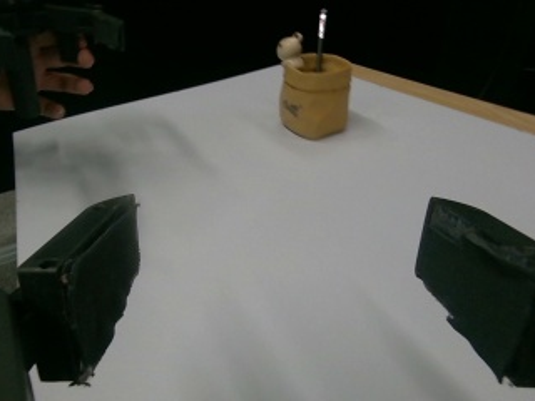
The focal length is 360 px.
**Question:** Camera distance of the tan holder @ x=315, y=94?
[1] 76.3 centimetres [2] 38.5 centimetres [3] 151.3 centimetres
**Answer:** 2

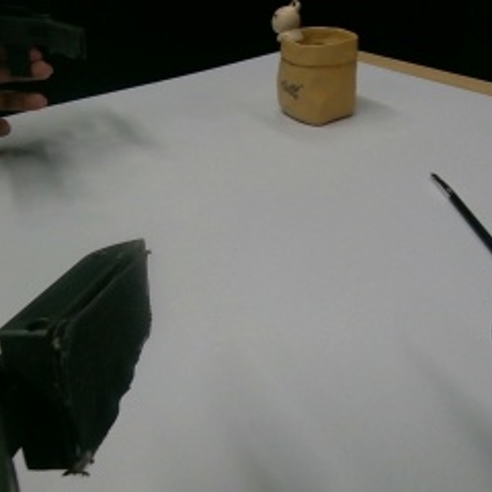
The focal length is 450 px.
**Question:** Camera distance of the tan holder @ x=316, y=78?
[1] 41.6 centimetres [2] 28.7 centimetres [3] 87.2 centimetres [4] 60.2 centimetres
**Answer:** 1

